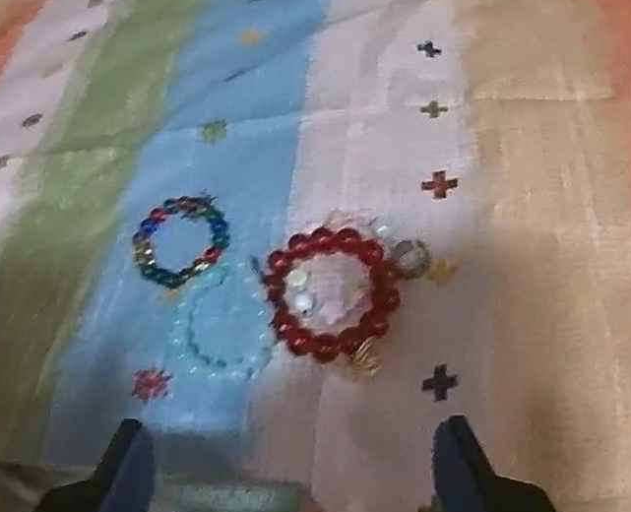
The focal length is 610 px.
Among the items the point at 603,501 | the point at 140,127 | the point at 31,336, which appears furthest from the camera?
the point at 140,127

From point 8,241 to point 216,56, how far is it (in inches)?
8.20

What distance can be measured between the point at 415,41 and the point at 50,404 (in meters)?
0.324

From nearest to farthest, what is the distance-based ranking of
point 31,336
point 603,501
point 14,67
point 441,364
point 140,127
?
1. point 603,501
2. point 441,364
3. point 31,336
4. point 140,127
5. point 14,67

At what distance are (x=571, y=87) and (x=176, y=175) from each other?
25.5cm

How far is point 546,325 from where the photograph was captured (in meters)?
0.260

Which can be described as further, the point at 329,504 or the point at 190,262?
the point at 190,262

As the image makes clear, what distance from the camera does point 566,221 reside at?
0.952 feet

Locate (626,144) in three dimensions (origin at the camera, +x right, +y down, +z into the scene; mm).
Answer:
(176, -65, 308)

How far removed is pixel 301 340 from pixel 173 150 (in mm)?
178

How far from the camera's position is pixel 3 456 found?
282mm

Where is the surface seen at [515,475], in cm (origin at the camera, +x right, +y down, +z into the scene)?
(8.2, 8.8, 22.5)

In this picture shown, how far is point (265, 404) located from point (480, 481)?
0.189 meters

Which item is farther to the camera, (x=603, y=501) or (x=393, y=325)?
(x=393, y=325)

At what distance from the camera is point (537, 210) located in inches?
11.72

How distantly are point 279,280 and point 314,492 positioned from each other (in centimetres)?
11.2

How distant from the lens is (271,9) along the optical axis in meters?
0.469

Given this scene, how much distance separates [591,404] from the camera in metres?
0.234

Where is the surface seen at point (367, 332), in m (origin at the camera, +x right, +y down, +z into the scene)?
(0.024, 0.035, 0.280)

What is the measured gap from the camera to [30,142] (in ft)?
1.467

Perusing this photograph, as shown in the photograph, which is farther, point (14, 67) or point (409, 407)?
point (14, 67)

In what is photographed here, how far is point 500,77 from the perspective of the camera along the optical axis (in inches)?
14.10

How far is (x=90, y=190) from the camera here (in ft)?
1.287
